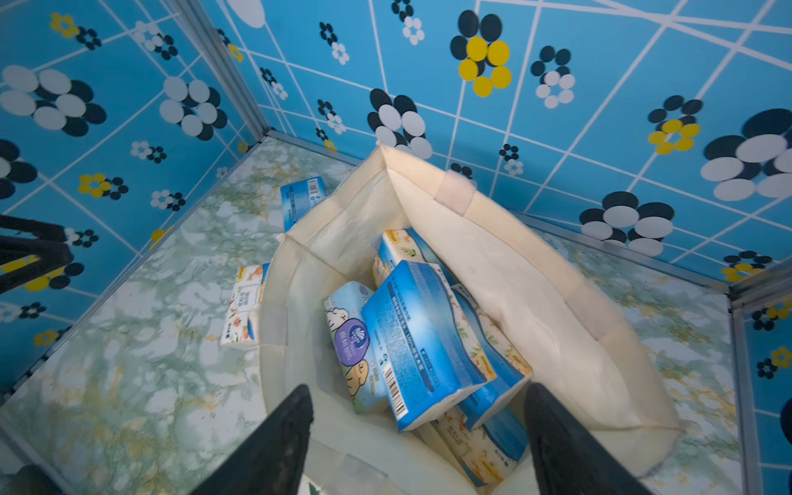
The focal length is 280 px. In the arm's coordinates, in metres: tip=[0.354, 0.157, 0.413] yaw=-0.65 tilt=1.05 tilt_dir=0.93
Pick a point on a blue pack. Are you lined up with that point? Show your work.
Blue pack: at (433, 375)
Where the gripper would land if lowered vertically: (416, 424)
Gap right in the picture ≈ 0.016 m
Gap up in the picture ≈ 0.034 m
Picture right, in the arm's axes = (cos(yaw), sin(yaw)) = (cos(-0.65), sin(-0.65)) = (0.796, -0.605)
Picture up, in the arm's axes = (-sin(yaw), cos(yaw)) = (0.605, 0.796)
Move = gap right * picture right + gap up * picture up = 0.016 * (0.796, -0.605) + 0.034 * (0.605, 0.796) = (0.033, 0.017) m
Goal = tip + move = (0.354, 0.157) + (0.033, 0.017) = (0.387, 0.174) m
Length of the move = sqrt(0.033^2 + 0.017^2) = 0.037 m
Lined up (within 0.02 m)? 0.037 >= 0.02, so no
